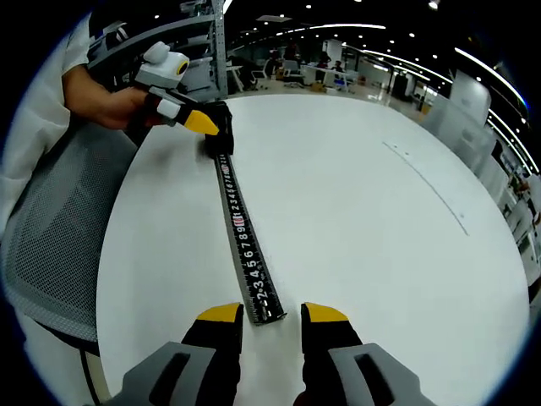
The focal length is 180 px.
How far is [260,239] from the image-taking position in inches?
6.91

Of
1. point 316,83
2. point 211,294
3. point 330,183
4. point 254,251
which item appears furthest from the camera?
point 316,83

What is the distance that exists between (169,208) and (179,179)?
65mm

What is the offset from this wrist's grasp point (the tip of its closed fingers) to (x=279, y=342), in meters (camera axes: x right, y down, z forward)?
(0.001, 0.040, -0.010)

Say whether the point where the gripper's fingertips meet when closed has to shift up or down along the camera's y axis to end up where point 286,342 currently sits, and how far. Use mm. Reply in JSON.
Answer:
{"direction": "down", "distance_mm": 40}

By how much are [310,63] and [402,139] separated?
497.9 centimetres

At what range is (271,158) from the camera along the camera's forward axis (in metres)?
0.282

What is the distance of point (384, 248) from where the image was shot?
0.166 metres

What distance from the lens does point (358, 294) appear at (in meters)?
0.138

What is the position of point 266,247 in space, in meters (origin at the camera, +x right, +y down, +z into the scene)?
(-0.006, 0.032, 0.170)

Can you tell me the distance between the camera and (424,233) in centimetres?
17.5

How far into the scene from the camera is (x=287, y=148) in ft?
1.000

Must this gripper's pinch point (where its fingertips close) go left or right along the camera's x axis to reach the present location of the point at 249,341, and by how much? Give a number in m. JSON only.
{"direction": "left", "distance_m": 0.023}

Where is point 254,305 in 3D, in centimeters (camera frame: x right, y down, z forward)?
(-1.4, 7.1, 12.6)

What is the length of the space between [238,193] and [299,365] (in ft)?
0.639

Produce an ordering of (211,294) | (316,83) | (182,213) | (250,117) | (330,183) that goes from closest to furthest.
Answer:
(211,294) → (182,213) → (330,183) → (250,117) → (316,83)

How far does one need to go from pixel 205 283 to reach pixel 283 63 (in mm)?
5298

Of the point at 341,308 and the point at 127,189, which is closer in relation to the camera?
the point at 341,308

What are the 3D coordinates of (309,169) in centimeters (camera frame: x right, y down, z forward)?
(5.4, -6.6, 25.7)

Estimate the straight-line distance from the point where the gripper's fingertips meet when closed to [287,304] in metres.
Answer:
0.019

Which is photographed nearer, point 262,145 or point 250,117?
point 262,145

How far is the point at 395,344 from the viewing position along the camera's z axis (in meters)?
0.103

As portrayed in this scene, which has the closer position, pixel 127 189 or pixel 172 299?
pixel 172 299

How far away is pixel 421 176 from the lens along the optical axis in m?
0.252

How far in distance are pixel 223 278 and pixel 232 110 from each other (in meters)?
0.510

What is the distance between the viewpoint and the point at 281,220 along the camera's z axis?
18.9cm

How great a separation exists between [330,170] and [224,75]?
1.118m
